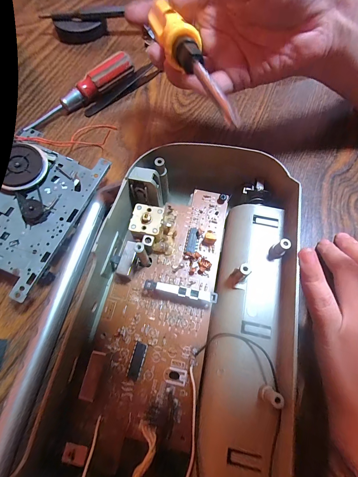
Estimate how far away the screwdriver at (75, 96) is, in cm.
23.9
